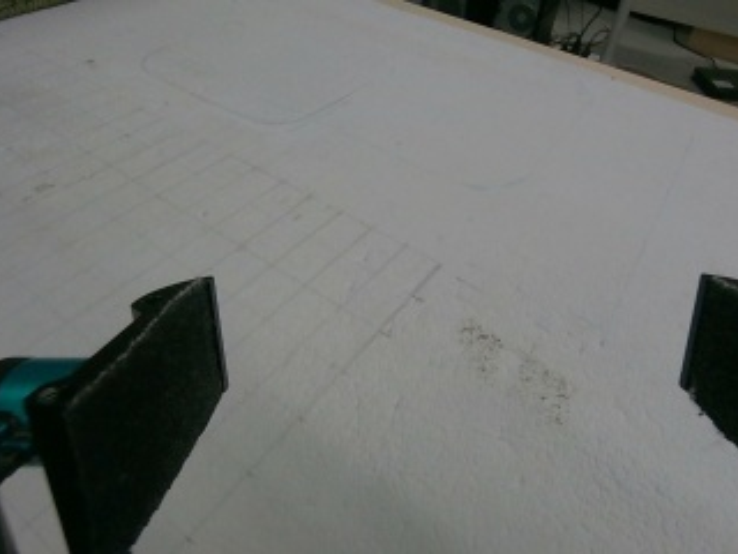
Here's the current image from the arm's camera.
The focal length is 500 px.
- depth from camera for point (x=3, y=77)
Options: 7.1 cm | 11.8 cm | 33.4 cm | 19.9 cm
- 33.4 cm
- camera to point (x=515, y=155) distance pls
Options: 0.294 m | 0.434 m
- 0.294 m
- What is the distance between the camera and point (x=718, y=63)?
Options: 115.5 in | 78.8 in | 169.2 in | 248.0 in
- 78.8 in
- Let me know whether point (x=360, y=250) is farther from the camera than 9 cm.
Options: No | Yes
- Yes
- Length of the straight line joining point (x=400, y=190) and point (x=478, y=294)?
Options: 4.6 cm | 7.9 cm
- 7.9 cm
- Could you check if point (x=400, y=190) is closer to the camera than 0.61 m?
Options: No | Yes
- Yes
